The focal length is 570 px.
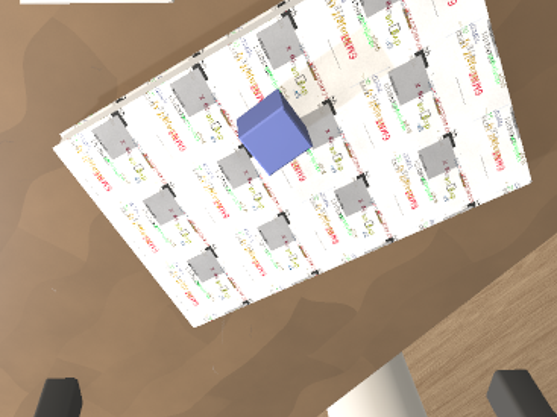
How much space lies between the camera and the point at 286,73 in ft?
1.006

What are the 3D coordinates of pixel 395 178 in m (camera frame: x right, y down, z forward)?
(0.067, -0.017, 0.345)

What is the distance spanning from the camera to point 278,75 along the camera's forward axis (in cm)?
30.7

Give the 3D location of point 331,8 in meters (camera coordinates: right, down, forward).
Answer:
(0.024, -0.096, 0.294)

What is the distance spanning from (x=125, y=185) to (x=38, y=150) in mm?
59

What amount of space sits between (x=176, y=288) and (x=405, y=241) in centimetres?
15.7

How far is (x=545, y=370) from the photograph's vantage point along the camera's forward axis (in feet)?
6.003

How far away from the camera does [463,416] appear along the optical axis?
6.272 ft

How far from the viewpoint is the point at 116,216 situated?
337mm

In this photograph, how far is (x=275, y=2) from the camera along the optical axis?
1.013 feet

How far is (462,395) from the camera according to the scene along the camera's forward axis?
185.6 centimetres

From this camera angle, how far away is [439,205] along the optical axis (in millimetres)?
358
